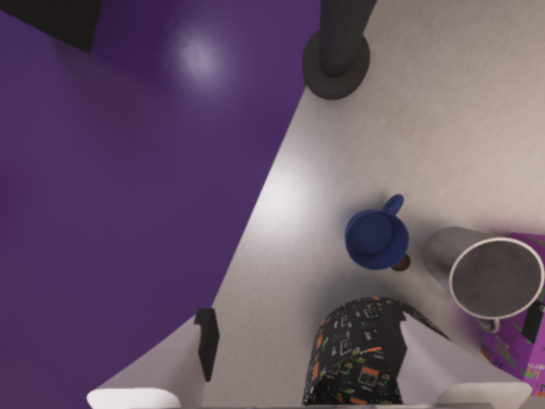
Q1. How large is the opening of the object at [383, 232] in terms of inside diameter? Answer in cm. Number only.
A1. 7.8

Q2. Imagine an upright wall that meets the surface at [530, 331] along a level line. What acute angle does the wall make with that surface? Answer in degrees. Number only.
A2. 0

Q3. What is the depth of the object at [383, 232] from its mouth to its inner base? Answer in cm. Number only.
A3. 5.6

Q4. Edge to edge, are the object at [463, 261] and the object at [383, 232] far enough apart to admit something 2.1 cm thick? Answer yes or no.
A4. yes

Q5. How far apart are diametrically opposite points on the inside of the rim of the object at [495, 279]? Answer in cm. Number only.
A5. 9.2

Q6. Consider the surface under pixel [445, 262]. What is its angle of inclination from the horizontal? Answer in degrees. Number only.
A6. 86

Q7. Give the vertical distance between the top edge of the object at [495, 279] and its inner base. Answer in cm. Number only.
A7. 9.8

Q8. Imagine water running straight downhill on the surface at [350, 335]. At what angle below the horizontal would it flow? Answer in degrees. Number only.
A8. 85

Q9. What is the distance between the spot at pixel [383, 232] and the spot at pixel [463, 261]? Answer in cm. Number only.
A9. 12.6

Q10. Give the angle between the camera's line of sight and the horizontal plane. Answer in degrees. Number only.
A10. 79

